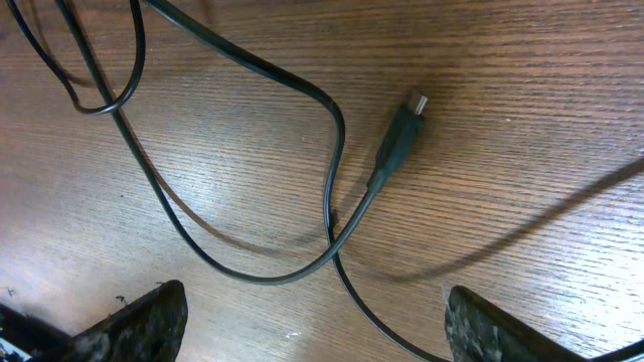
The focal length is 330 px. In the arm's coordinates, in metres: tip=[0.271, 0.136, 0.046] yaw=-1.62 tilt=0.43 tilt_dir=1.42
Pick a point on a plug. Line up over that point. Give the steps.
Plug: pixel (394, 150)
Going straight down, the gripper lands at: (373, 215)
Error right in the image ~ 0.008 m
Error up in the image ~ 0.032 m
Image right, in the arm's axes = (cos(yaw), sin(yaw)) = (cos(-1.62), sin(-1.62)) = (-0.049, -0.999)
Image up, in the arm's axes = (-sin(yaw), cos(yaw)) = (0.999, -0.049)
Move = error right * image right + error up * image up = 0.008 * (-0.049, -0.999) + 0.032 * (0.999, -0.049) = (0.032, -0.010) m
Goal = tip + move = (0.271, 0.136) + (0.032, -0.010) = (0.303, 0.126) m
Length of the move = sqrt(0.032**2 + (-0.010)**2) = 0.034 m
Already lined up (within 0.02 m)? 0.034 >= 0.02, so no
